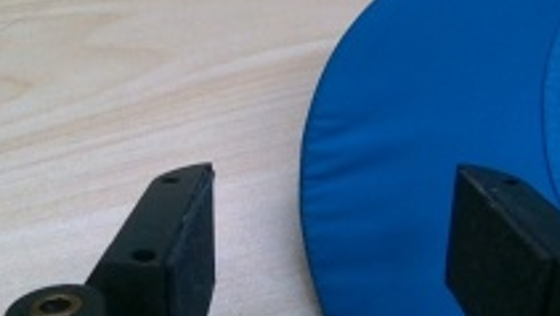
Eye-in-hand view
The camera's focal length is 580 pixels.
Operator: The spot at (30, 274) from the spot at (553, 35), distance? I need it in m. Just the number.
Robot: 0.151
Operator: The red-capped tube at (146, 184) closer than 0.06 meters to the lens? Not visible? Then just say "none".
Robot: none
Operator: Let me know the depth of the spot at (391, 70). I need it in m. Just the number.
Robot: 0.143
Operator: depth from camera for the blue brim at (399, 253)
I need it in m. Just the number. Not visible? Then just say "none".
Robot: 0.137
